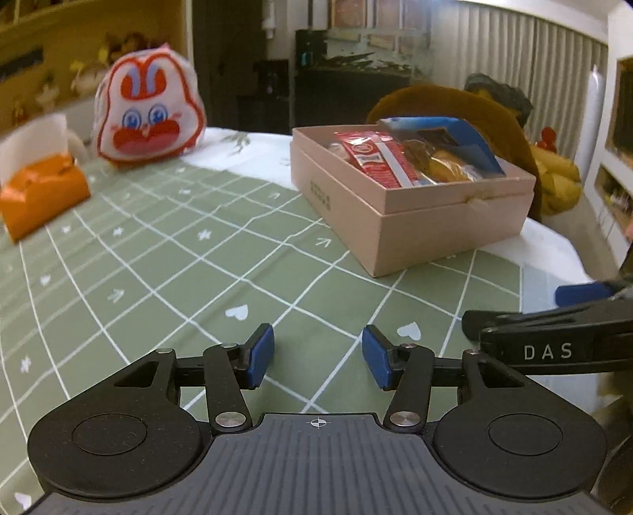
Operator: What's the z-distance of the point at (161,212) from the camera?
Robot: 1.0 feet
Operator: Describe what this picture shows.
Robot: A black robotic gripper with blue-tipped fingers faces a table with a green checked cloth, holding a pink box of packaged items, a red and white cartoon-faced plush and an orange tissue pack.
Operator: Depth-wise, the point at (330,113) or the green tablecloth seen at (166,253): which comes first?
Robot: the green tablecloth seen at (166,253)
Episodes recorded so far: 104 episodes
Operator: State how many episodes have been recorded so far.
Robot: So far, 104 episodes have been recorded.
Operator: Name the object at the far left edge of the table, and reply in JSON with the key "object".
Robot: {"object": "orange tissue pack"}
